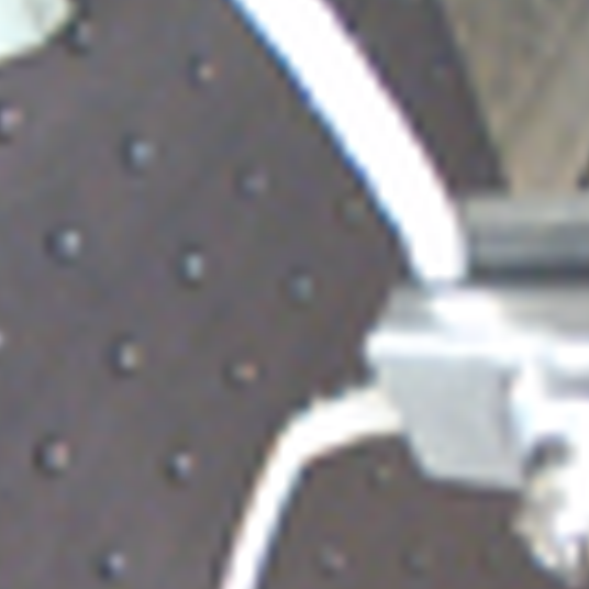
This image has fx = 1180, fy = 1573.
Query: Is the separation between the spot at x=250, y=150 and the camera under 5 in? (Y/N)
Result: N
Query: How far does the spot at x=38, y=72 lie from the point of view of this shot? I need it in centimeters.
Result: Estimated at 25.6 cm.
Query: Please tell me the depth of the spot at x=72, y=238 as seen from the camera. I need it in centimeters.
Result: Approximately 26.4 cm.
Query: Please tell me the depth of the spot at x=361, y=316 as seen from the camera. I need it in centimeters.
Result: 32.5 cm.
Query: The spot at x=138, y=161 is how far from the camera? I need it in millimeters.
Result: Maybe 279 mm.
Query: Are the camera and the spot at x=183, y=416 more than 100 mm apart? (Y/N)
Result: Y
